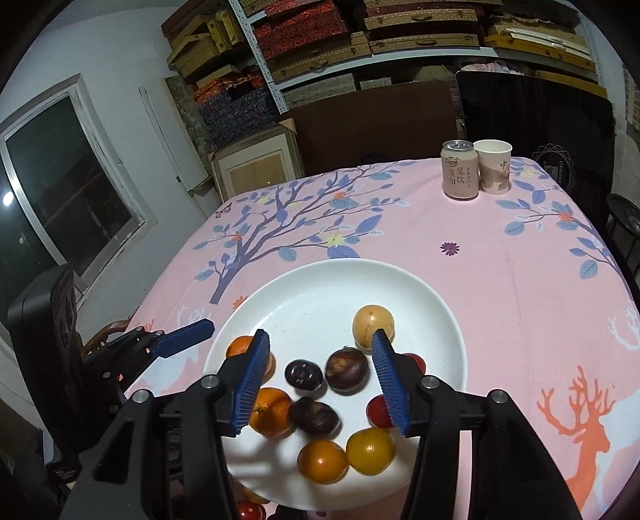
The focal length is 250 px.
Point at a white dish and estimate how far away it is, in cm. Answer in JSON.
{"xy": [305, 309], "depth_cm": 28.8}
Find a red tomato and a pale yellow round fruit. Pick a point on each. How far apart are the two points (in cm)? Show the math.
Red tomato: at (379, 417), depth ≈ 15.6 cm
Pale yellow round fruit: at (372, 318), depth ≈ 21.2 cm
Gap across the image ≈ 6.7 cm
Depth gap = 21.2 - 15.6 = 5.6 cm
Distance = √(gap across the image² + depth gap²) = √(6.7² + 5.6²) = 8.7 cm
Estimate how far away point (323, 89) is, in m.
1.026
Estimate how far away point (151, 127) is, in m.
1.023
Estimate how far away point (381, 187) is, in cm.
45.4
